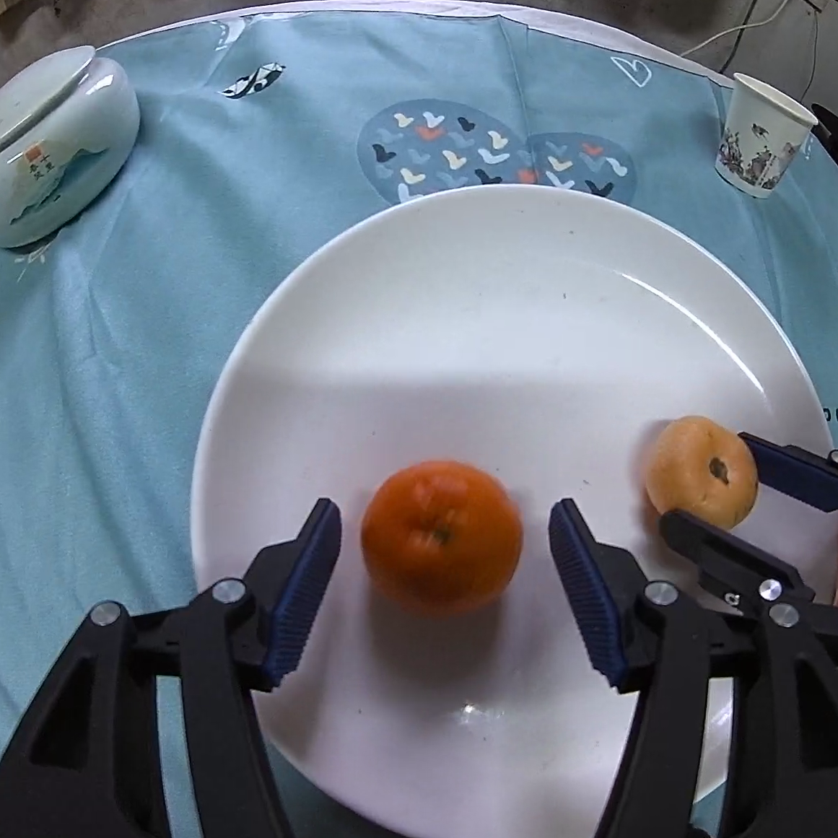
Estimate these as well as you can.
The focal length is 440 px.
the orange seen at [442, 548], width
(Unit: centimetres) About 4.4 cm, judging by the image.
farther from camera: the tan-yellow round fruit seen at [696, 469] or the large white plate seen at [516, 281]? The large white plate, I'd say.
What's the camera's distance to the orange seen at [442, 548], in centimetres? About 10.7 cm from the camera.
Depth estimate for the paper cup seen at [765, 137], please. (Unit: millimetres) Depth: 209 mm.
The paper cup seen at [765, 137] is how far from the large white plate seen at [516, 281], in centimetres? ~23.7 cm
